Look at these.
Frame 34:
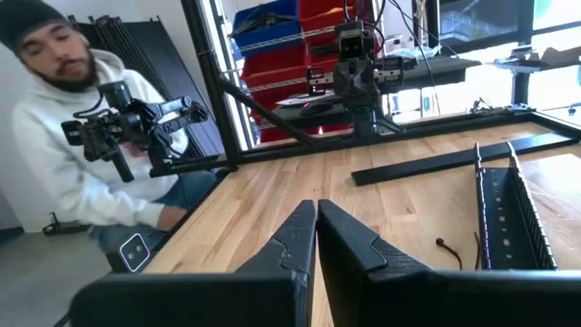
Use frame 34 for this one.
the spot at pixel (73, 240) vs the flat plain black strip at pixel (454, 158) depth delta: 189.5 cm.
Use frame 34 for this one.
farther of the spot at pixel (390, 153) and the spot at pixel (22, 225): The spot at pixel (22, 225).
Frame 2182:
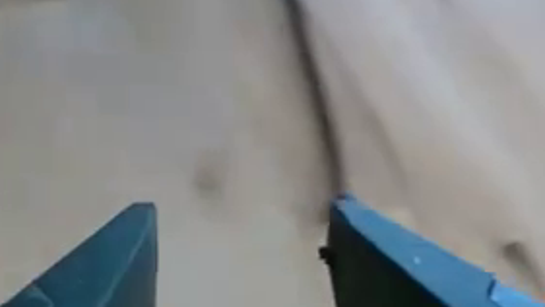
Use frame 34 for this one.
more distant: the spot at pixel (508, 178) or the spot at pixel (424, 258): The spot at pixel (508, 178).
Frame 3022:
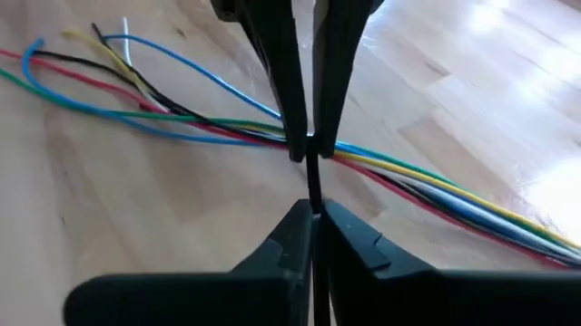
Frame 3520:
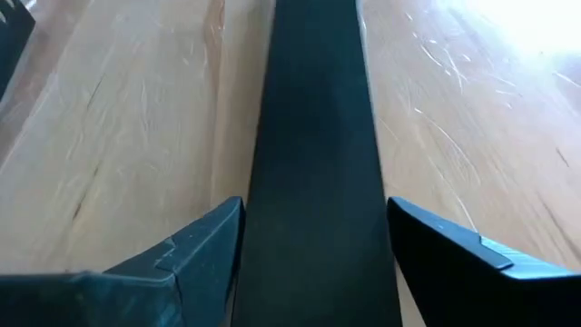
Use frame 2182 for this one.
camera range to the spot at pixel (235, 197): 20.1 cm.
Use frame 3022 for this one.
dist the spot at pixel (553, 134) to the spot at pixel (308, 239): 22.0 cm.
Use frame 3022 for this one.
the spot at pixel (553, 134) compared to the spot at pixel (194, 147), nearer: The spot at pixel (194, 147).
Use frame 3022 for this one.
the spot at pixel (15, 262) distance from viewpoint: 10.9 cm.
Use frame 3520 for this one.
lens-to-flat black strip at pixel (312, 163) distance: 11.3 cm.
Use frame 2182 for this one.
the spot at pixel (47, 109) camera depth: 20.1 cm.
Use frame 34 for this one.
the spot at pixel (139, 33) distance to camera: 256.8 cm.
